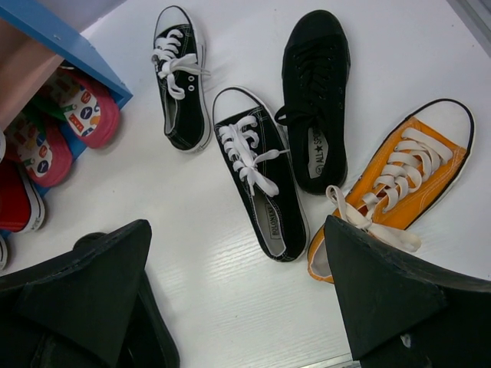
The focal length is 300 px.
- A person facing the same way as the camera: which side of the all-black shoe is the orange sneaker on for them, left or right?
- Right
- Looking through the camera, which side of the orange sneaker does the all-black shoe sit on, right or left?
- Left
